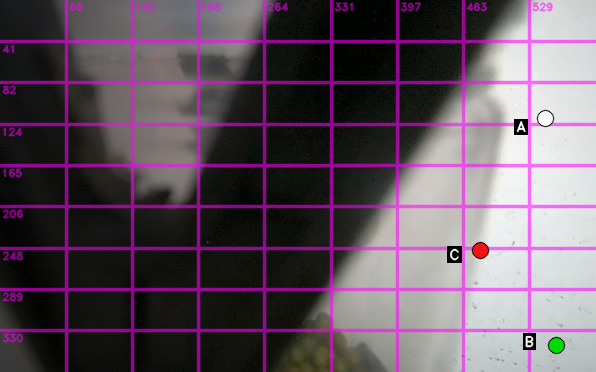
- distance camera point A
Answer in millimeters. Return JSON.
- {"estimate_mm": 425}
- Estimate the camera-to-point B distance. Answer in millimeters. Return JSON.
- {"estimate_mm": 332}
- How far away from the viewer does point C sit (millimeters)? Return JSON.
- {"estimate_mm": 379}
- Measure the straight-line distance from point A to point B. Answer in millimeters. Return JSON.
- {"estimate_mm": 197}
